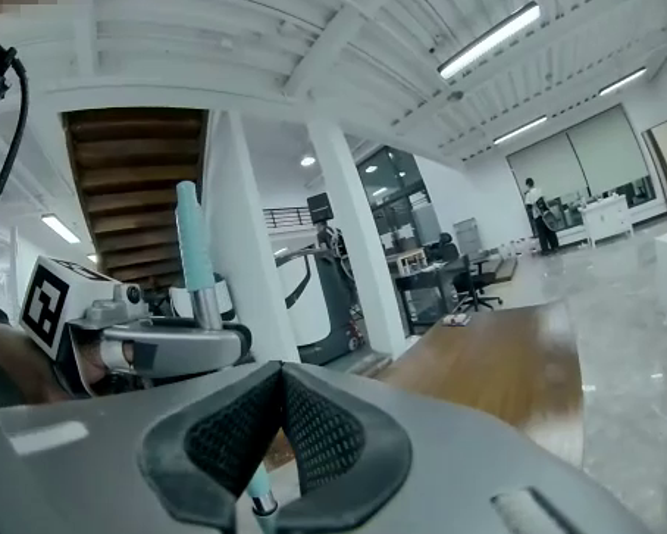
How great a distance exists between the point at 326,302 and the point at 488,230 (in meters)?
5.033

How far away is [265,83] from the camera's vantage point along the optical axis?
58.42 inches

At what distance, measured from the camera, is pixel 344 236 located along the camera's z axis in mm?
2044

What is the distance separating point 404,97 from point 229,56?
2.135 meters

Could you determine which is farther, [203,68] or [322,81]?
[322,81]

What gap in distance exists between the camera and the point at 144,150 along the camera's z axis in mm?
1319

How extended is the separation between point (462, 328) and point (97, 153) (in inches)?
107.45

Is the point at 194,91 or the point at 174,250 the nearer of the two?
the point at 194,91

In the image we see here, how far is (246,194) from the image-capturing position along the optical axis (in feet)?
4.841

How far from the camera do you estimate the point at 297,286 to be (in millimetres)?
1903

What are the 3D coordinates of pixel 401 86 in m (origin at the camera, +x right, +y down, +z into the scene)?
(0.888, -2.043, 2.130)

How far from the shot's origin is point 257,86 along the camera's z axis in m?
1.429

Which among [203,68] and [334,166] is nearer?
[203,68]

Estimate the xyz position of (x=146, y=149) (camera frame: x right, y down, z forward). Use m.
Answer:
(-1.581, -1.026, 1.328)

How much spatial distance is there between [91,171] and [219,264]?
5.409 ft

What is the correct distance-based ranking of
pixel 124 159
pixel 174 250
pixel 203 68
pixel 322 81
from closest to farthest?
pixel 203 68 < pixel 124 159 < pixel 322 81 < pixel 174 250

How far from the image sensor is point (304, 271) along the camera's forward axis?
1.963 meters

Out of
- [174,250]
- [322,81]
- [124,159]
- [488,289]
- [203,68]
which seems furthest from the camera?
[488,289]

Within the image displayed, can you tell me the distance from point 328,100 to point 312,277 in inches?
73.26

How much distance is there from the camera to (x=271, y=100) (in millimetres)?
1533

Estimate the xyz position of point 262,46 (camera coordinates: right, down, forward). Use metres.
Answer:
(-0.455, -1.692, 1.178)

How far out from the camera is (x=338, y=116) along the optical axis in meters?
2.081

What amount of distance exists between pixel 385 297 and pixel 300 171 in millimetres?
7144
